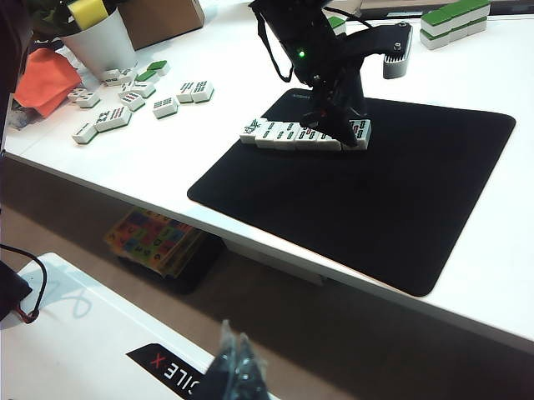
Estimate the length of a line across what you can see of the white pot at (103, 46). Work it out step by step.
Physical size ~ 13.3 cm
Edge pixels: (80, 61), (128, 36)
Apparent size = sqrt((128 - 80)**2 + (61 - 36)**2) = 54 px
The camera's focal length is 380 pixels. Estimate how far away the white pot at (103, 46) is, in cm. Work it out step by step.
Depth = focal length * physical size / apparent size = 380 * 13.3 / 54 = 93.6 cm
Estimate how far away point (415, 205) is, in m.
0.432
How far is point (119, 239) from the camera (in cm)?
143.3
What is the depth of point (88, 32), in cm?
88.4
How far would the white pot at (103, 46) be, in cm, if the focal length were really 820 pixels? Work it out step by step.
Depth = focal length * physical size / apparent size = 820 * 13.3 / 54 = 202.0 cm
